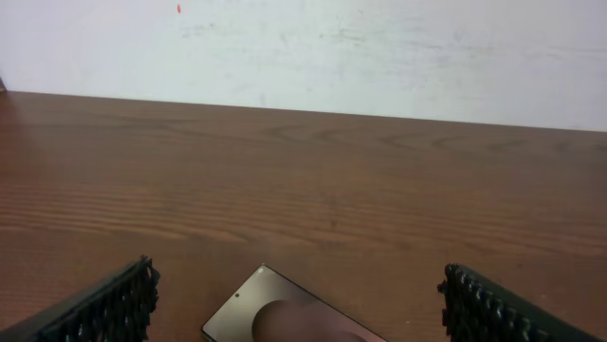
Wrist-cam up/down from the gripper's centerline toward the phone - Down.
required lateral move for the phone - Left.
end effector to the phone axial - 10.1 centimeters.
